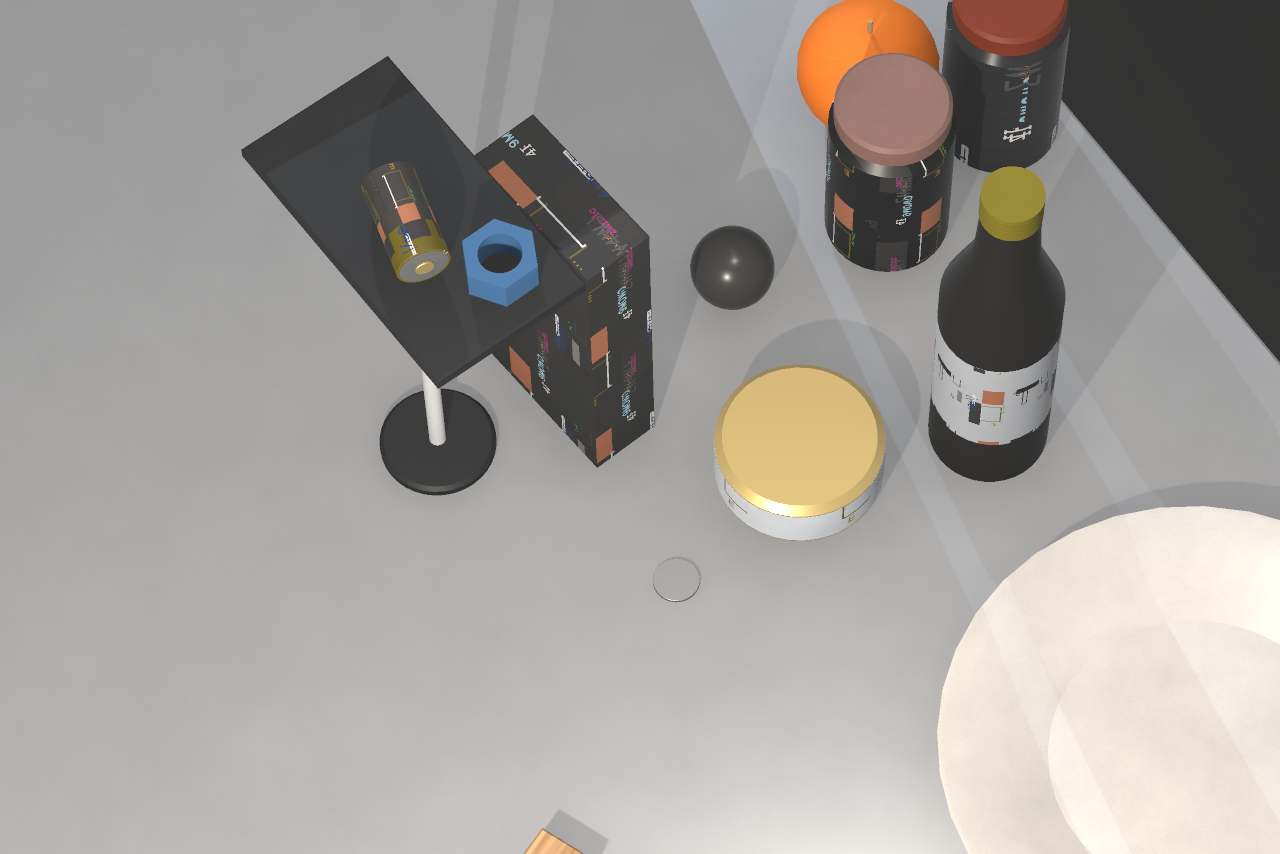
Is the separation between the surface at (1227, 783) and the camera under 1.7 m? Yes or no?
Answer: no
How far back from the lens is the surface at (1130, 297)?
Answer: The camera is 2.40 m from the surface at (1130, 297).
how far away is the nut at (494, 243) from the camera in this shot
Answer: I'd estimate 2.15 m.
